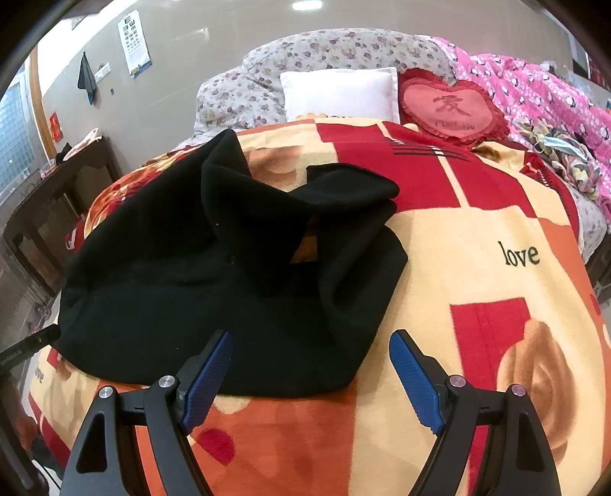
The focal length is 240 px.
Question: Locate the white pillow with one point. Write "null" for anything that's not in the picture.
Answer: x=339, y=91

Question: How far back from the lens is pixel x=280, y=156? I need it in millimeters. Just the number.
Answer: 270

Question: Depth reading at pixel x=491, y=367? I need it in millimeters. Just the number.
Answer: 128

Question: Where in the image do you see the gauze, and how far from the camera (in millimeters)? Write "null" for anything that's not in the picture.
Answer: null

